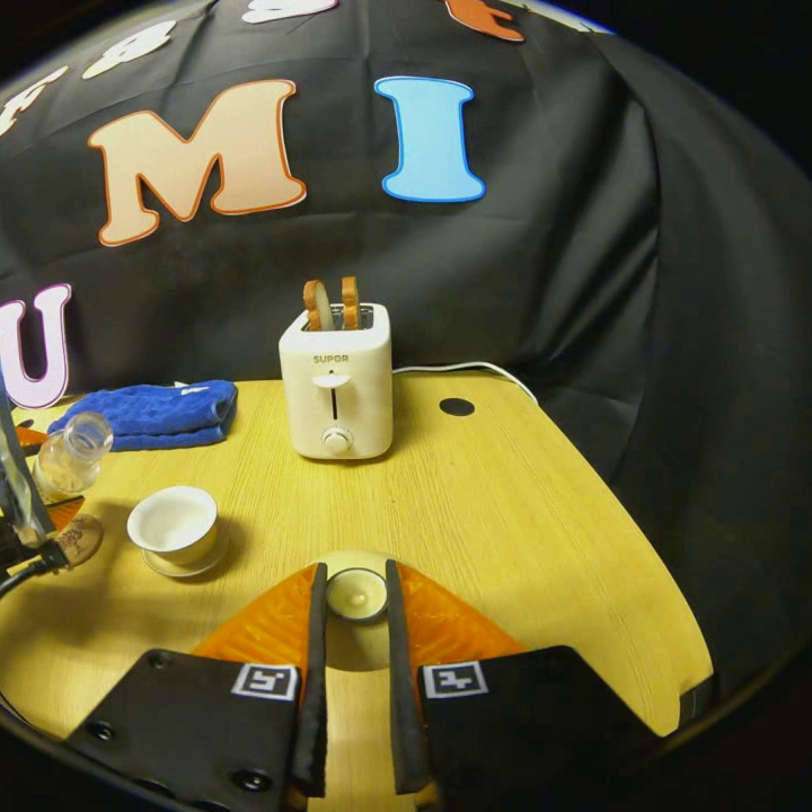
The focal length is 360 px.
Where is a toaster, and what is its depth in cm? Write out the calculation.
Position in the image: (334, 359)
Endpoints: (284, 385), (391, 379)
Size in the image = sqrt((391 - 284)^2 + (385 - 379)^2) = 107 px
Actual size ≈ 11.8 cm
Depth = focal length * actual size / size in the image = 360 * 11.8 / 107 = 39.7 cm
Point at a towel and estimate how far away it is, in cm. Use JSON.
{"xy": [158, 415], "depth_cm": 49.9}
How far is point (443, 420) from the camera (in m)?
0.52
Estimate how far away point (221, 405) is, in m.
0.53
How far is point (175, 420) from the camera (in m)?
0.48
